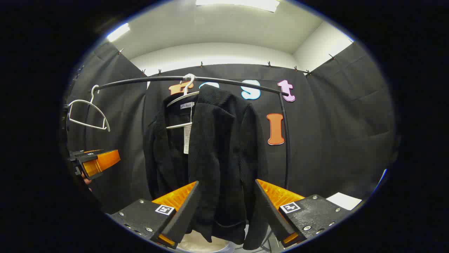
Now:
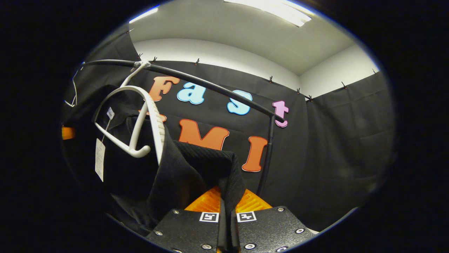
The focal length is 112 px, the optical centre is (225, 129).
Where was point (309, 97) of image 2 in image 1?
[307, 71]
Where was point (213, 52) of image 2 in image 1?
[209, 51]
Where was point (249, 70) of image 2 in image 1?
[247, 59]
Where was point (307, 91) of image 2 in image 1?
[304, 67]
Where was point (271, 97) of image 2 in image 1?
[274, 79]
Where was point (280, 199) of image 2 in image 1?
[309, 166]
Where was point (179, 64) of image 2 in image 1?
[185, 70]
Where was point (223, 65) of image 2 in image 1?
[224, 61]
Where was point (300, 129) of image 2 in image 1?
[308, 101]
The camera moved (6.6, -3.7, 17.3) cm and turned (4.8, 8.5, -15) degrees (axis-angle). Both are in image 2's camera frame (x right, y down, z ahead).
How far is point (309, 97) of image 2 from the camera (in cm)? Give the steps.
Match in image 1: (307, 71)
Lens distortion: too large to triangulate
Depth by eye ≈ 97.2 cm
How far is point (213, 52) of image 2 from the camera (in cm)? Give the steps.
Match in image 1: (209, 51)
Lens distortion: too large to triangulate
Depth by eye ≈ 121.2 cm
